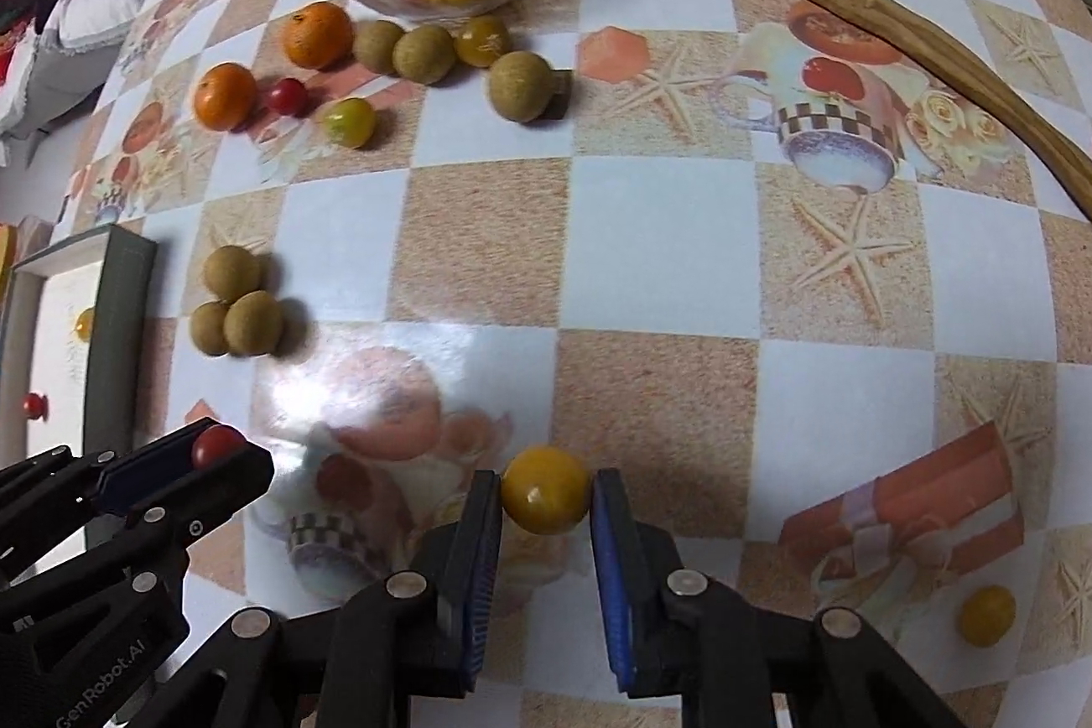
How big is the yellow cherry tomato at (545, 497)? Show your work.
Actual size: about 2.1 cm
Endpoints: (545, 445), (545, 535)
Apparent size = 535 - 445 = 90 px
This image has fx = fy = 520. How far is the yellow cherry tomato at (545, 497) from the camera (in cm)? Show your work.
Distance from the camera = focal length * actual size / apparent size = 520 * 2.1 / 90 = 12.1 cm
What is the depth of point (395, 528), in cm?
17.6
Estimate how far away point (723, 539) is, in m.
0.150
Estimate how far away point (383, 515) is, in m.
0.178
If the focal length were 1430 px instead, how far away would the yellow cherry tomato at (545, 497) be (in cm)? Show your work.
Distance from the camera = focal length * actual size / apparent size = 1430 * 2.1 / 90 = 33.4 cm
